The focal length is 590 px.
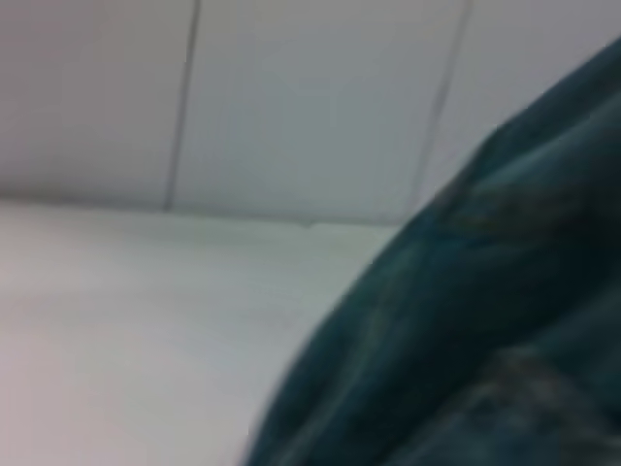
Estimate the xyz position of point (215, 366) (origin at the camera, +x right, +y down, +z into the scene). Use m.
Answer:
(-0.073, 0.095, 0.424)

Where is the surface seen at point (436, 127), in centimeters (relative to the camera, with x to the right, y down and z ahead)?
(16.5, -14.8, 81.8)

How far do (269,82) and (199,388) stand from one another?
43.7 centimetres

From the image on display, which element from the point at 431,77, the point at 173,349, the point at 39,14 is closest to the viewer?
the point at 173,349

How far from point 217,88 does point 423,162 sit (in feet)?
1.007

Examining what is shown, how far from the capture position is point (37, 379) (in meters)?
0.363

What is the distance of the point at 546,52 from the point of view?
0.843m

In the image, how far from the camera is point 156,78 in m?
0.669

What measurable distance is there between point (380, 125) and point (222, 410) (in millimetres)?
514

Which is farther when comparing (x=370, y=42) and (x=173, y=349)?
(x=370, y=42)

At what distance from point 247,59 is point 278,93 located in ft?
0.182

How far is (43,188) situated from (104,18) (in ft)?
0.652

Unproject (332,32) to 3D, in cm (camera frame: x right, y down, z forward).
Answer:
(1.9, -24.8, 72.5)

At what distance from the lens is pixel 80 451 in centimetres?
30.6

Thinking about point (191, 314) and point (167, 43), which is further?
point (167, 43)

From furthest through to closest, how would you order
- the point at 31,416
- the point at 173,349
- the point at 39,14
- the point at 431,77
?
the point at 431,77, the point at 39,14, the point at 173,349, the point at 31,416

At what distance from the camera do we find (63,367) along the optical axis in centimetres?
38.3

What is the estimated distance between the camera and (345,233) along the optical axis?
0.835 m

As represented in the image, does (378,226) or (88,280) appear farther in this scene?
(378,226)

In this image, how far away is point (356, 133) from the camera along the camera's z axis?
78.2 centimetres

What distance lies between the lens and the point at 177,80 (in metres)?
0.677

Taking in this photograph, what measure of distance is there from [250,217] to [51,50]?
29.7 centimetres

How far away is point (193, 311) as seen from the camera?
509mm
